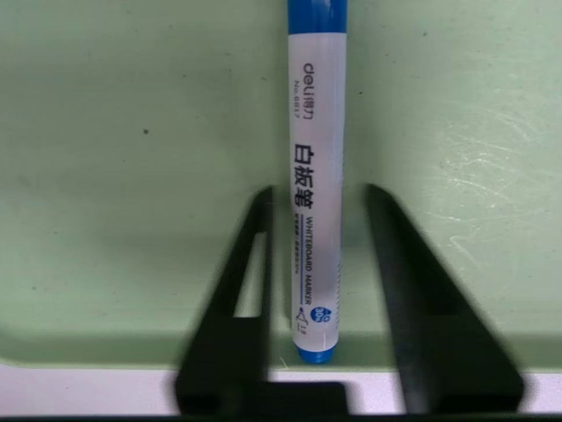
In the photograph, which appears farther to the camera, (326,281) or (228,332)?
(326,281)

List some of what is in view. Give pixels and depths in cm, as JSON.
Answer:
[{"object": "marker", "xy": [316, 176], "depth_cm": 10.7}]

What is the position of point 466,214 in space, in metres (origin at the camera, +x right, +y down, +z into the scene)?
(0.062, 0.001, 0.125)

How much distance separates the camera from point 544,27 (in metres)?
0.10

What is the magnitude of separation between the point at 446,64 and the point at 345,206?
52 mm

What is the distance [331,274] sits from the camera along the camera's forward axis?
0.394 ft

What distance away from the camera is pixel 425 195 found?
4.86 inches

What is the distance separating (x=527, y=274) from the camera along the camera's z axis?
133 millimetres

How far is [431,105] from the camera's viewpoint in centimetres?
11.2

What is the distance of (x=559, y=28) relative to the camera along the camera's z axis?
102mm

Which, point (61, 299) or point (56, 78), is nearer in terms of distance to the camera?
point (56, 78)

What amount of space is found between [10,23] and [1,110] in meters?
0.03

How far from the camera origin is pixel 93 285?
0.14 metres

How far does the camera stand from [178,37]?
10.9cm

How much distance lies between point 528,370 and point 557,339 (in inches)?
0.72

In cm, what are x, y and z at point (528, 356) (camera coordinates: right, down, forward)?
(9.2, 5.4, 13.8)

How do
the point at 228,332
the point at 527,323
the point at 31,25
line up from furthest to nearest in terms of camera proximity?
the point at 527,323 → the point at 31,25 → the point at 228,332

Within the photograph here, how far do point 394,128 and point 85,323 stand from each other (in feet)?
0.46
